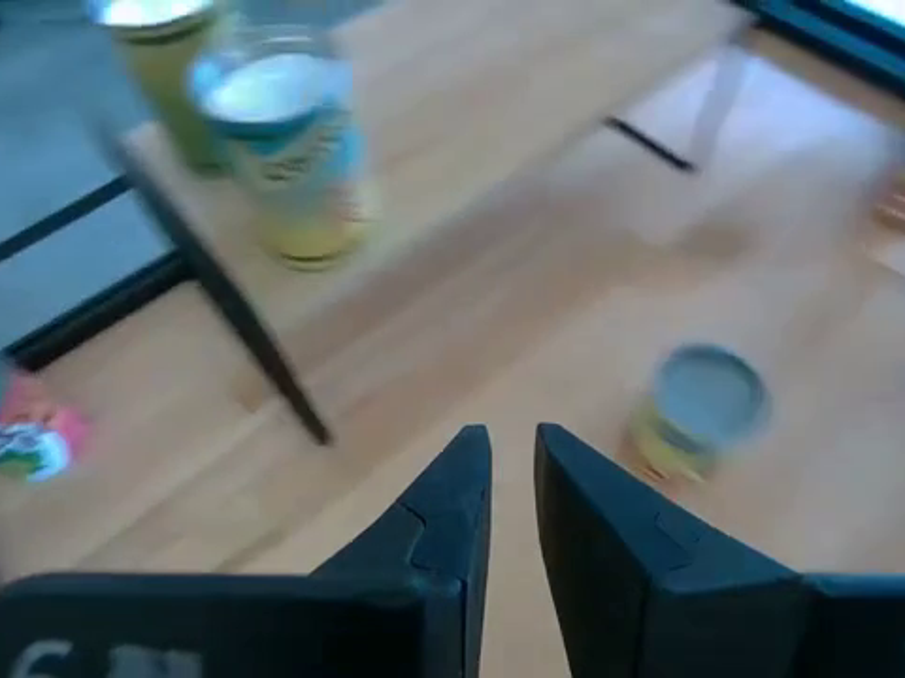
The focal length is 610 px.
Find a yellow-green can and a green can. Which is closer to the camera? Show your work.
Yellow-green can: pixel (704, 403), depth ≈ 35.4 cm
Green can: pixel (161, 29), depth ≈ 29.4 cm
Depths: 29.4 < 35.4
Closer: green can
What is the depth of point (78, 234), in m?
1.734
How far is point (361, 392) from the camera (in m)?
0.456
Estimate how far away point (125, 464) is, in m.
0.436
